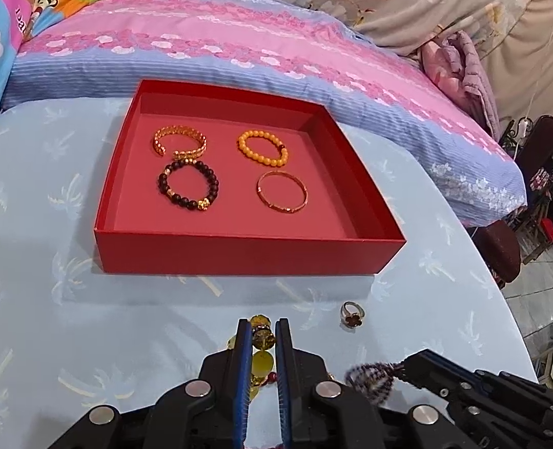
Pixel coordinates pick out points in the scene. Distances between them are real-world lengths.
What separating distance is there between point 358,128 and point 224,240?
430 mm

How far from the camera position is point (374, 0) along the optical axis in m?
0.997

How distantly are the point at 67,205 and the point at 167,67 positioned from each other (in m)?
0.278

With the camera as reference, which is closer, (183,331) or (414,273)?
(183,331)

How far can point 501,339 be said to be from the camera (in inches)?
11.36

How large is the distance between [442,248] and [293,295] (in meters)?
0.225

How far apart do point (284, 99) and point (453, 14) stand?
1.150 meters

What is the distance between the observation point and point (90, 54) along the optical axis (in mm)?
368

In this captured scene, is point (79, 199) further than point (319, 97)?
No

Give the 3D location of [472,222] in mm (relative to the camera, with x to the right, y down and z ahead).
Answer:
(486, -13, 676)

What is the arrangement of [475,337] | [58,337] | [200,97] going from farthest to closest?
[200,97], [475,337], [58,337]

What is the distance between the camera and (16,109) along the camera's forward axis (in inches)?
11.84

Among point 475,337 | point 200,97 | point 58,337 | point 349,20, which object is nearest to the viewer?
point 58,337

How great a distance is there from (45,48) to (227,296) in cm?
50.6

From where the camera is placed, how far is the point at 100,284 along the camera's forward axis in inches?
7.87

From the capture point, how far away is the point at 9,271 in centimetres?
17.5

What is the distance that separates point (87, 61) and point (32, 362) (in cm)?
41.5

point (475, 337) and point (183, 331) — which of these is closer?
point (183, 331)

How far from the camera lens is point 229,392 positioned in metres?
0.075

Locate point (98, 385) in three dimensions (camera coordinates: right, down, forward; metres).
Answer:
(-0.110, 0.099, 0.154)

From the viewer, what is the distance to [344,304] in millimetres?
253

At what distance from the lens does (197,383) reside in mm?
76

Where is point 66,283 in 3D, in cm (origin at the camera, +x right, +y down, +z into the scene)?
(-15.3, 4.1, 19.0)
